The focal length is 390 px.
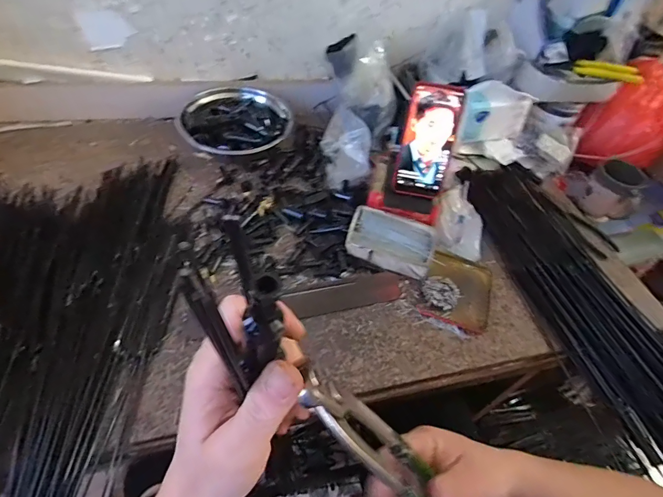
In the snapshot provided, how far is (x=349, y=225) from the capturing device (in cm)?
59.9

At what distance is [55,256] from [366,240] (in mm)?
433

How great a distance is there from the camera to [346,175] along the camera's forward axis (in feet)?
2.329

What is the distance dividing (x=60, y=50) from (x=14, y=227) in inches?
13.67

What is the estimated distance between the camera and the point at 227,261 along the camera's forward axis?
57.1 centimetres

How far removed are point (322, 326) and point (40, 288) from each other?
1.188ft

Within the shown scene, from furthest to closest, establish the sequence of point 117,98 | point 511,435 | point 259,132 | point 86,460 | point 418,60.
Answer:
point 511,435 → point 418,60 → point 117,98 → point 259,132 → point 86,460

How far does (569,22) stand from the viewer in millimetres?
801

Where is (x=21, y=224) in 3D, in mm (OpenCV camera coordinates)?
(-437, -34, 546)

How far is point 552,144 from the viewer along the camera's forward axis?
2.609ft

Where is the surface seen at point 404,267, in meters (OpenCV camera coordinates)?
(0.110, 0.028, 0.581)

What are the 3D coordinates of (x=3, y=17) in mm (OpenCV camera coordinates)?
(-526, -371, 621)

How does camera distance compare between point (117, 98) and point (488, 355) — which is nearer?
point (488, 355)

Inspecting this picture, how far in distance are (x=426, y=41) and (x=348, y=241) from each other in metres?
0.539

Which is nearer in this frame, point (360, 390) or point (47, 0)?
point (360, 390)

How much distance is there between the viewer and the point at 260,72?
0.824m

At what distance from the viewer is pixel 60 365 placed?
0.443 m

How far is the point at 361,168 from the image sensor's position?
72.1cm

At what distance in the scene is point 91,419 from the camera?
1.399 ft

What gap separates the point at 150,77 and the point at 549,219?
2.639ft

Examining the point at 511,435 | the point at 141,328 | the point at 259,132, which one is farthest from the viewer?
the point at 511,435

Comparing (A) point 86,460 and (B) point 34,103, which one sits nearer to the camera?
(A) point 86,460

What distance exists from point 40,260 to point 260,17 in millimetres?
561
